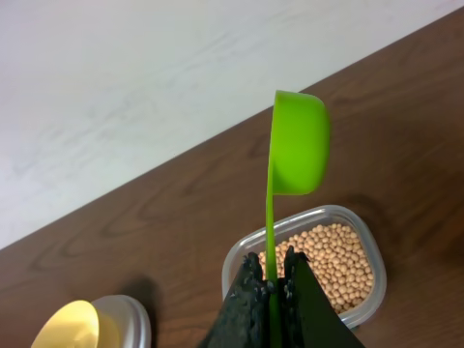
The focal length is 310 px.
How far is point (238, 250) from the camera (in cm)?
34.9
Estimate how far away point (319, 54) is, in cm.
53.8
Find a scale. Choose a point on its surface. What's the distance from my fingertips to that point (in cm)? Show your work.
Where the fingertips would meet: pixel (264, 287), depth ≈ 9.5 cm
Scale: pixel (105, 323), depth ≈ 38.3 cm
Ahead = object depth - fingertip depth = 38.3 - 9.5 = 28.8 cm
Right of the fingertips ≈ -19.5 cm
Down from the fingertips ≈ 15.1 cm
Distance = √(ahead² + right² + down²) = √(28.8² + (-19.5)² + 15.1²) = 37.9 cm
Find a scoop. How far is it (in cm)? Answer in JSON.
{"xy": [307, 159], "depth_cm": 12.1}
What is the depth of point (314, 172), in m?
0.12
